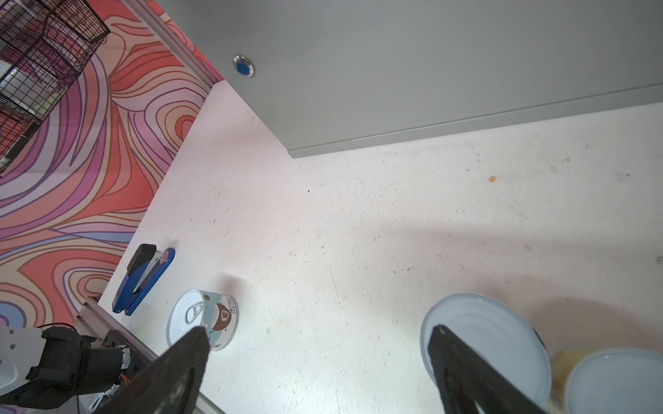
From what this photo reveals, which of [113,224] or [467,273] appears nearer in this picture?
[467,273]

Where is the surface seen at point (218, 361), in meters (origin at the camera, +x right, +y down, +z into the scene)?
(-0.144, 0.211, 0.336)

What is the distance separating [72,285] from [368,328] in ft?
2.495

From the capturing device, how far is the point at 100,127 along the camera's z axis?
623mm

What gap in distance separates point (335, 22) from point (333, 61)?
3.8 centimetres

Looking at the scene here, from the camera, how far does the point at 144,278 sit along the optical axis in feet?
1.579

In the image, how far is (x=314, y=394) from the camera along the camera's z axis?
25.8 cm

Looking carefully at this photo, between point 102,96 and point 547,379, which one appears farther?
point 102,96

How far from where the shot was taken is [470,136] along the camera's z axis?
0.964 ft

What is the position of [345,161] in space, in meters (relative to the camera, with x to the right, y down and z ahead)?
(0.045, -0.068, 0.378)

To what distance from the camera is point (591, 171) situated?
222 millimetres

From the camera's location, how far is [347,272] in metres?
0.298

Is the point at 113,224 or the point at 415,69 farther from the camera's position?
the point at 113,224

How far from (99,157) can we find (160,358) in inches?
31.21

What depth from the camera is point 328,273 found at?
0.310 meters

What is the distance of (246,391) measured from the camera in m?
0.297

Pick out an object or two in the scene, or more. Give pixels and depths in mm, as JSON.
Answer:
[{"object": "silver-lidded can", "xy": [495, 333], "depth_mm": 164}]

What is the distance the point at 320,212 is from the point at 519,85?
0.267m
